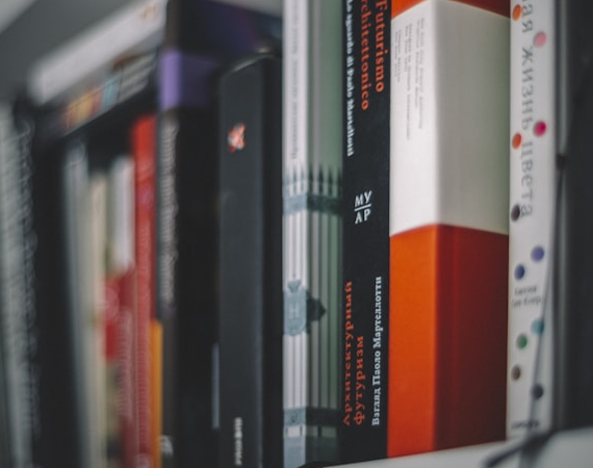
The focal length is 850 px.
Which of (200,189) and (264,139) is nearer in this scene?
(264,139)

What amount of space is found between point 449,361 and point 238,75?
0.94ft

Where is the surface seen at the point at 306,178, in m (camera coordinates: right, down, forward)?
(0.01, -0.04, 0.58)

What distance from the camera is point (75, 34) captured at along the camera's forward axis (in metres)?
1.06

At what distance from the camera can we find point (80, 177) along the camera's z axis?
93 centimetres

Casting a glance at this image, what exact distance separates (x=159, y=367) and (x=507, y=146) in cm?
39

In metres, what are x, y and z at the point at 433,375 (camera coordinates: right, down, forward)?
(0.07, 0.08, 0.47)

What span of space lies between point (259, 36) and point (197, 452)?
38cm

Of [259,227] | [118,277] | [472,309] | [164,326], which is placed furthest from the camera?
[118,277]

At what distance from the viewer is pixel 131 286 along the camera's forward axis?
0.83m

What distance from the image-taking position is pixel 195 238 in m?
0.72

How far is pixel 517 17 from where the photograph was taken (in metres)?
0.48

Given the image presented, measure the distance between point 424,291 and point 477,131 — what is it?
0.10m

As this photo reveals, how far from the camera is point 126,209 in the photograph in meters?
0.86

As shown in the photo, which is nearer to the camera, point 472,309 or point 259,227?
point 472,309

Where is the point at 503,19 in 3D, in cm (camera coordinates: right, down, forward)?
(12, -13, 51)

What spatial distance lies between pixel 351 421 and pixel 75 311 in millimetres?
475

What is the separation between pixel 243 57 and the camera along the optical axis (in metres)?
0.70

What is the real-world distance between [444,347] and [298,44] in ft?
0.81

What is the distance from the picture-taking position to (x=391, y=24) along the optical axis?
20.8 inches

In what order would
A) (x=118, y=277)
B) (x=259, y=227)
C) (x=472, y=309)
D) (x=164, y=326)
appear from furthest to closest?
(x=118, y=277)
(x=164, y=326)
(x=259, y=227)
(x=472, y=309)

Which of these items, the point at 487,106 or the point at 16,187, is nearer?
the point at 487,106

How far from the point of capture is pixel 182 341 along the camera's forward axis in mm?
704
